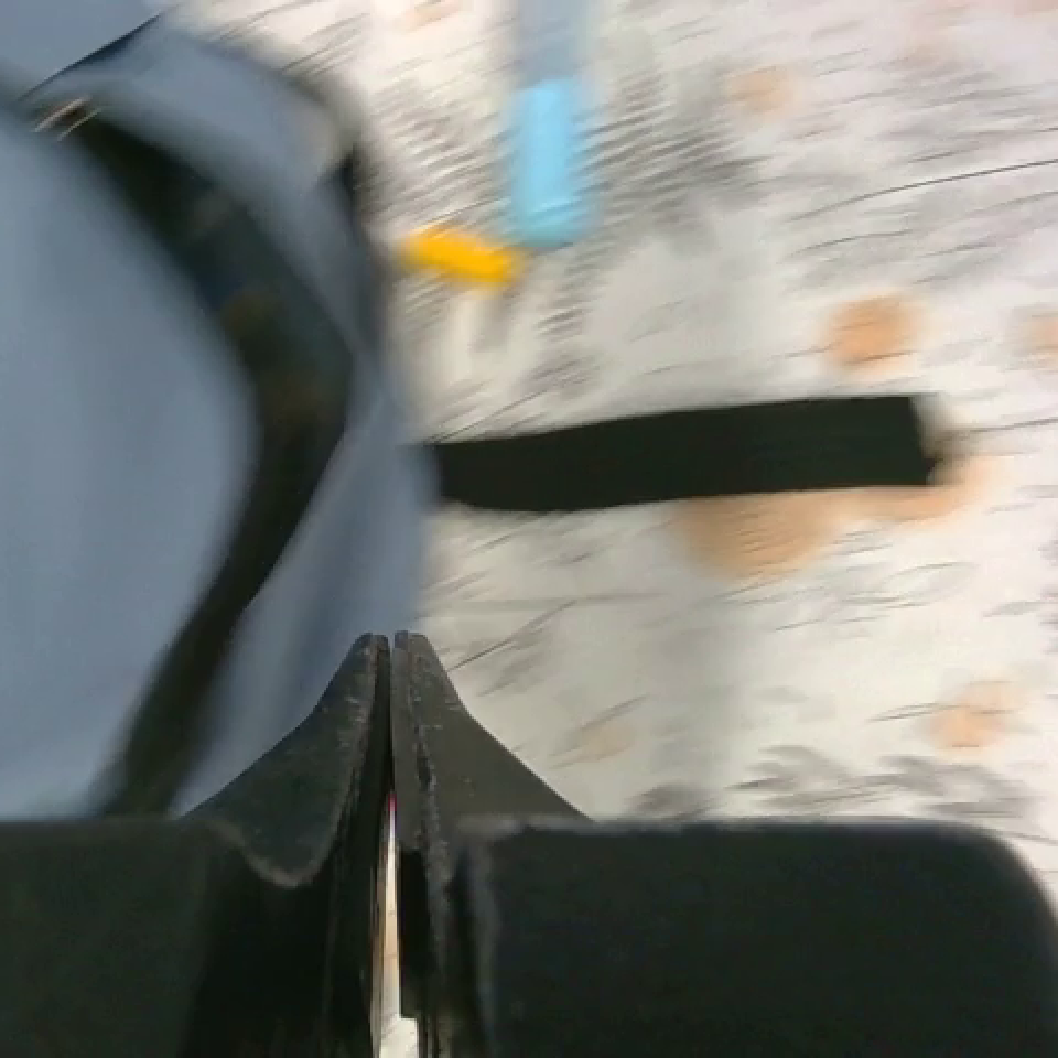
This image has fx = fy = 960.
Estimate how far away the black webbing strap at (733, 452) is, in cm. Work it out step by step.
Actual size ~ 13.2 cm
Endpoints: (439, 474), (927, 438)
Size in pixels = sqrt((927 - 439)**2 + (474 - 438)**2) = 489 px
Distance = focal length * actual size / size in pixels = 960 * 13.2 / 489 = 25.9 cm
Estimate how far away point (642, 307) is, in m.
0.276
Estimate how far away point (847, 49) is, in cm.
27.3
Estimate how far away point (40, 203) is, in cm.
23.9
